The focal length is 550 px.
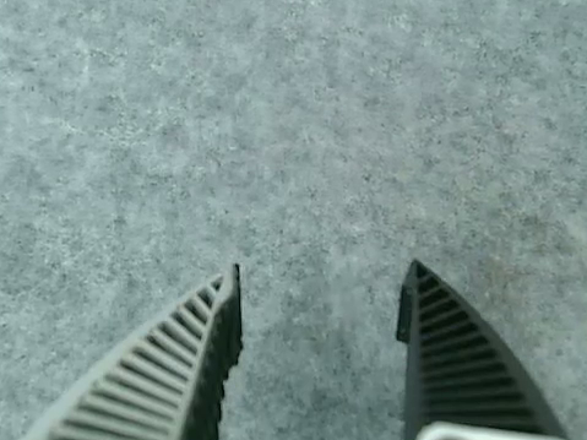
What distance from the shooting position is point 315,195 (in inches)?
7.71

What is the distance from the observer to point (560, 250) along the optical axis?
19.8 centimetres

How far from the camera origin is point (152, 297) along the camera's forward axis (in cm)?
18.0

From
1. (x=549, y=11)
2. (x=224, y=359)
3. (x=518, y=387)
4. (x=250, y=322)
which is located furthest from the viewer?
(x=549, y=11)

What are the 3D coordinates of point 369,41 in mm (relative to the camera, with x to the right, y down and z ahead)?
(30, -71, 219)

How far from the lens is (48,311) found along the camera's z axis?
0.578ft

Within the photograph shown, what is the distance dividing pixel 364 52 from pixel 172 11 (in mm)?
77

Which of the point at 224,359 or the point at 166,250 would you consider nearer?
the point at 224,359

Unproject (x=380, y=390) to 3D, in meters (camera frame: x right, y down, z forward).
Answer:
(0.028, 0.054, 0.177)

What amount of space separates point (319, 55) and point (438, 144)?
5.8 cm

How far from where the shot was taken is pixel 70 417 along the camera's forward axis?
85 millimetres

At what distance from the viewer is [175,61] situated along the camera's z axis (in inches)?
8.24

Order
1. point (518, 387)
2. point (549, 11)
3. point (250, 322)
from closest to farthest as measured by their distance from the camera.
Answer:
point (518, 387)
point (250, 322)
point (549, 11)

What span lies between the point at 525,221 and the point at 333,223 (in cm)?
7.0

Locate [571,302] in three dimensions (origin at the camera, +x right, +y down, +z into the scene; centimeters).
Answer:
(9.6, 2.8, 19.1)

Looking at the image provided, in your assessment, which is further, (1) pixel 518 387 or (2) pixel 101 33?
(2) pixel 101 33

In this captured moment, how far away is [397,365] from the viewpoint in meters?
0.179

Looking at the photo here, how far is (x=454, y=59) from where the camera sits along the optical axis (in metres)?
0.220

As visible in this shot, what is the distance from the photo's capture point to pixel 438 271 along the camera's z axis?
191mm

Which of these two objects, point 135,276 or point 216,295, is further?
point 135,276

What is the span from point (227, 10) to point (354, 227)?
10.1 cm

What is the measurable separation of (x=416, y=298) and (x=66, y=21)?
6.84 inches

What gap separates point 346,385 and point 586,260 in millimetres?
98
